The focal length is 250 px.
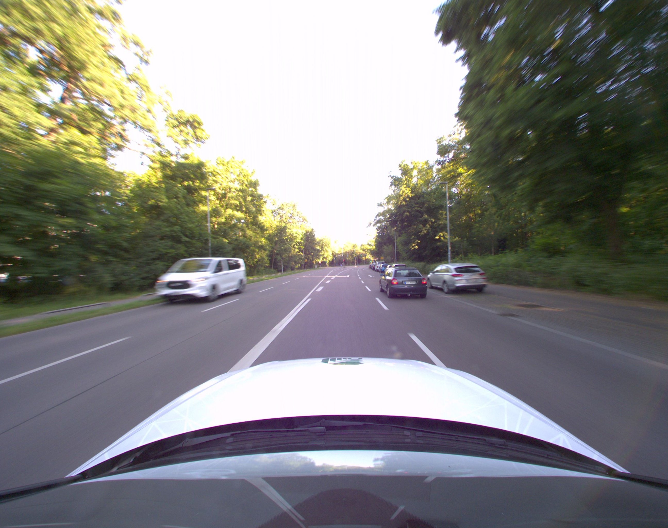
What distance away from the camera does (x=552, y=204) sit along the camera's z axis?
42.2 ft

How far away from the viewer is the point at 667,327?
17.2 ft

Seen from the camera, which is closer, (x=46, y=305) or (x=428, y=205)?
(x=46, y=305)

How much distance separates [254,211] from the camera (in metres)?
32.2

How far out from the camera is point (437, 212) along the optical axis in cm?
2703

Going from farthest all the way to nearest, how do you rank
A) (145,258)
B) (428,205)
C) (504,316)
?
(428,205) → (145,258) → (504,316)

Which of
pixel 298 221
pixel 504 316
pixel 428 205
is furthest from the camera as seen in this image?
pixel 298 221

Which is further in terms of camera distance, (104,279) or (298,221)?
(298,221)

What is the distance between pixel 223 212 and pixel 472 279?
2371 cm

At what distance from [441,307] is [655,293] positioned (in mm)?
6442

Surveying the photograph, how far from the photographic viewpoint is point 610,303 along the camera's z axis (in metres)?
7.79

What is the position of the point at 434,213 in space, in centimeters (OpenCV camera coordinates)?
(1142, -575, 2970)

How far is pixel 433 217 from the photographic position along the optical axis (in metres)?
27.4

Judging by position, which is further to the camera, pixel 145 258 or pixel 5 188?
pixel 145 258

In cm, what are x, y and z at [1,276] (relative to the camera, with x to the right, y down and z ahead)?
(-1437, 58, 1065)

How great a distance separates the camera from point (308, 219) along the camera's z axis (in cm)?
7025

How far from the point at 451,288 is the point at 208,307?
10.4 metres

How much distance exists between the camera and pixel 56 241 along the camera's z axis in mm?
10481

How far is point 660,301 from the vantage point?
7.57m

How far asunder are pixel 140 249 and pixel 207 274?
23.5 ft

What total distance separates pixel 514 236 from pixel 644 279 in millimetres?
33572

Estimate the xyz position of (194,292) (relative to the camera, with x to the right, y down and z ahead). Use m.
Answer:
(-6.25, 1.30, 10.86)

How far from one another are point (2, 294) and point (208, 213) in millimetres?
18090
